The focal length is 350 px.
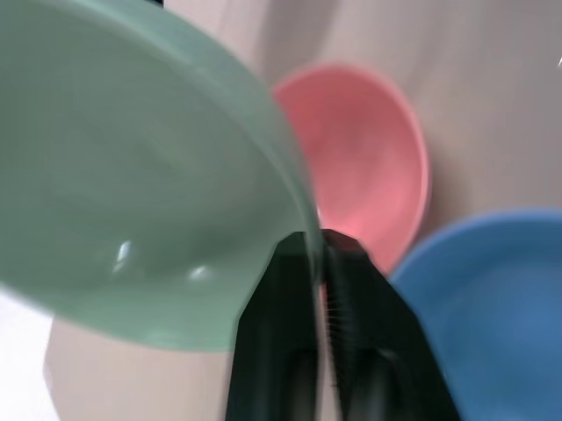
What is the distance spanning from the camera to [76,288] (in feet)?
0.488

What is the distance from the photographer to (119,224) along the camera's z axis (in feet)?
0.483

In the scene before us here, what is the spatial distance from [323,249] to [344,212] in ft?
0.491

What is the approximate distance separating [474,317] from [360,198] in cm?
9.3

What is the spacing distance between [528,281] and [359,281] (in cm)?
14.6

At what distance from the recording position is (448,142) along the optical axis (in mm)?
197

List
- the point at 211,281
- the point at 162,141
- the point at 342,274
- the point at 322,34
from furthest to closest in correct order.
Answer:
the point at 322,34 → the point at 211,281 → the point at 162,141 → the point at 342,274

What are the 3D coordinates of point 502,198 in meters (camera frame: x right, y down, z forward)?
(0.115, -0.007, 0.178)

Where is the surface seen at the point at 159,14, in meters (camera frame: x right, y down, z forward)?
(-0.023, -0.037, 0.065)

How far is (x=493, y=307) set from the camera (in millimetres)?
178

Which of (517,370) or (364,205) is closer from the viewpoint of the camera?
(517,370)

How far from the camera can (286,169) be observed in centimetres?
7.4

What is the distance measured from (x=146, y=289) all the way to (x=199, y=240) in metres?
0.035

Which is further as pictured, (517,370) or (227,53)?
(517,370)

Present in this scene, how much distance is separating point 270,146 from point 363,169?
165 mm

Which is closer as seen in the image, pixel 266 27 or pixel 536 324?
pixel 536 324

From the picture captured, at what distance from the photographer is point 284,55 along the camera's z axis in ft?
0.928

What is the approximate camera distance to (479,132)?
0.187 metres

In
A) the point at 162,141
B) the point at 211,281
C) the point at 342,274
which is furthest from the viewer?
the point at 211,281

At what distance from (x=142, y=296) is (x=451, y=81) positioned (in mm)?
201

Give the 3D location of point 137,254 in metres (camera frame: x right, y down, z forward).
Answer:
(-0.064, 0.019, 0.153)

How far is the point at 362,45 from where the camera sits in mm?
235

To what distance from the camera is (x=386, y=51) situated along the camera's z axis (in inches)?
8.79
